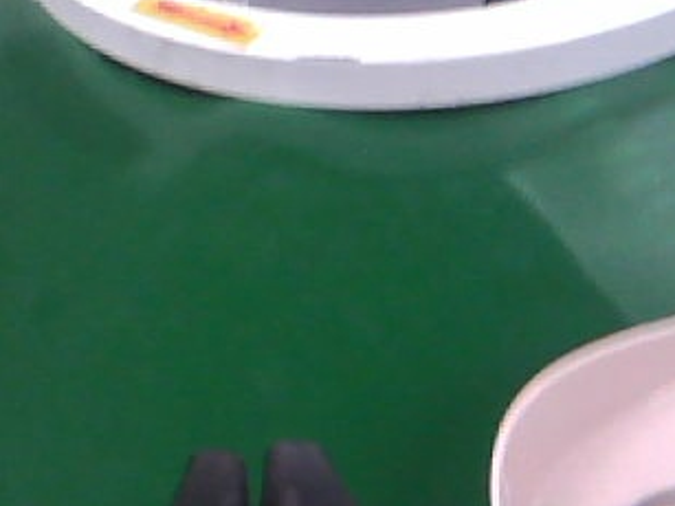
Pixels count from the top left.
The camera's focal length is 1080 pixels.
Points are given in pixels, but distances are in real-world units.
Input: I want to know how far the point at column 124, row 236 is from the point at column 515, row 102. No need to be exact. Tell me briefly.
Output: Estimated: 22 centimetres.
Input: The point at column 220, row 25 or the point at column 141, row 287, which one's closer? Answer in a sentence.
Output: It's the point at column 141, row 287.
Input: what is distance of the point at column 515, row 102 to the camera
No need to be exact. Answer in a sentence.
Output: Its depth is about 58 centimetres.
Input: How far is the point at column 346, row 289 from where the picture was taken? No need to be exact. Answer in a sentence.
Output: The camera is 50 centimetres from the point at column 346, row 289.
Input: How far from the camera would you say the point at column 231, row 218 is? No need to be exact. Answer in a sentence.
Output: I'd estimate 54 centimetres.
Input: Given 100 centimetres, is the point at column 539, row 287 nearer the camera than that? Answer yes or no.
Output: yes
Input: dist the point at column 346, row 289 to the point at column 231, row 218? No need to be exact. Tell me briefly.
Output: Straight line: 8 centimetres.
